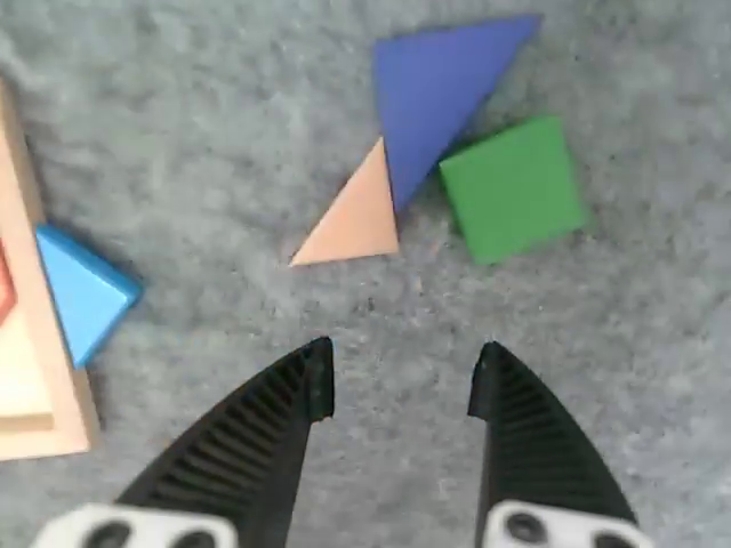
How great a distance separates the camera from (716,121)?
0.159 metres

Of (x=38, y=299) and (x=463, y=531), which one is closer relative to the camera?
(x=38, y=299)

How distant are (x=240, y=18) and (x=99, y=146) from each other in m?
0.057

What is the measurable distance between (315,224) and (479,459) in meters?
0.108

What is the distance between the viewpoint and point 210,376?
0.602 ft

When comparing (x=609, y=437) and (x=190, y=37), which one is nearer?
(x=190, y=37)

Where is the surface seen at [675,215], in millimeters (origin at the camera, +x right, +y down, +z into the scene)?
(102, -17, 168)

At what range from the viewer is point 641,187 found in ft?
0.541

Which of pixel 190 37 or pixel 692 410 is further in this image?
pixel 692 410

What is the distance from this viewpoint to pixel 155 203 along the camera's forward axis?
0.537ft

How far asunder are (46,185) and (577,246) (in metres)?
0.170

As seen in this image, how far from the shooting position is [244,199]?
0.164 meters

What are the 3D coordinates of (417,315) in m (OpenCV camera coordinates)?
(0.020, 0.016, 0.177)

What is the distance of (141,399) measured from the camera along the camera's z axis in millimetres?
186

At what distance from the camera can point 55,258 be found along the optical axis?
16.1 cm

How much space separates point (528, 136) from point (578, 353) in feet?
0.262

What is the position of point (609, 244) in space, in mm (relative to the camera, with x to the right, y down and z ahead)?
(82, -8, 170)

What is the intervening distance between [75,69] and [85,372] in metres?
0.100

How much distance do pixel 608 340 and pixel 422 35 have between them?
4.68 inches

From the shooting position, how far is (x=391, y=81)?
15.1cm

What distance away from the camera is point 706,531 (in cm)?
20.8
